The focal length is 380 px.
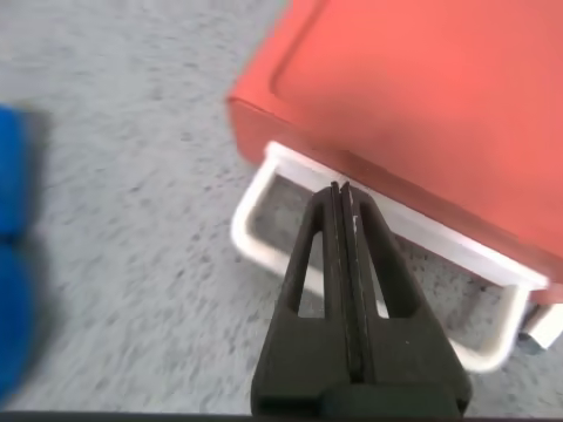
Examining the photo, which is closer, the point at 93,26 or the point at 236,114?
the point at 236,114

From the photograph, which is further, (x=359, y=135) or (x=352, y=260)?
(x=359, y=135)

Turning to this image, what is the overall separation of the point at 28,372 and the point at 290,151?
18.0cm

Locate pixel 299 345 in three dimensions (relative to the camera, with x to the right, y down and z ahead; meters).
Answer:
(0.004, 0.026, 0.074)

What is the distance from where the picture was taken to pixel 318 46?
0.597 ft

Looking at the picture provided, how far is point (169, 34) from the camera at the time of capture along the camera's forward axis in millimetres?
268

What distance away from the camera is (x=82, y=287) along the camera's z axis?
220 millimetres

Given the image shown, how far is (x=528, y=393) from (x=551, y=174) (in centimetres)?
13.0

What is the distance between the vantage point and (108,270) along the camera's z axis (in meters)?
0.22

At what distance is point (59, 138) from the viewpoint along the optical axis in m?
0.24

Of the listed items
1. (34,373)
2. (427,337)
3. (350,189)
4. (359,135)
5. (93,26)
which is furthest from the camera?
(93,26)

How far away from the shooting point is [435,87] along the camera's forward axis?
17.9 cm

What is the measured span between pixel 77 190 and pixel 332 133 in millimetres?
161

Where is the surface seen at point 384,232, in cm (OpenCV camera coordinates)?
(2.9, 0.6, 10.5)

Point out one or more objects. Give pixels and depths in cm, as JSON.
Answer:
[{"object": "handle", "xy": [277, 253], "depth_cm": 18.5}]

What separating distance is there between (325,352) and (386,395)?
0.01 metres

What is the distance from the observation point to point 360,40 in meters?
0.18

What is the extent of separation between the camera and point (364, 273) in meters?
0.09
